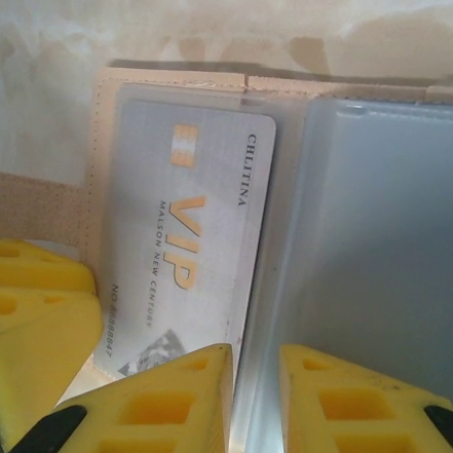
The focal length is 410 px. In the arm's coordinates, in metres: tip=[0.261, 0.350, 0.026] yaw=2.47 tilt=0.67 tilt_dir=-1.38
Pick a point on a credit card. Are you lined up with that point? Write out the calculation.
Credit card: at (190, 170)
Going straight down, the gripper lands at: (265, 357)
Offset right in the image ≈ -0.025 m
Offset up in the image ≈ 0.046 m
Image right, in the arm's axes = (cos(yaw), sin(yaw)) = (cos(2.47), sin(2.47)) = (-0.783, 0.622)
Image up, in the arm's axes = (-sin(yaw), cos(yaw)) = (-0.622, -0.783)
Move = offset right * image right + offset up * image up = -0.025 * (-0.783, 0.622) + 0.046 * (-0.622, -0.783) = (-0.009, -0.052) m
New position = tip + move = (0.261, 0.350) + (-0.009, -0.052) = (0.252, 0.298) m
Distance to move = sqrt((-0.009)^2 + (-0.052)^2) = 0.053 m
Lined up (within 0.02 m)? 0.053 >= 0.02, so no
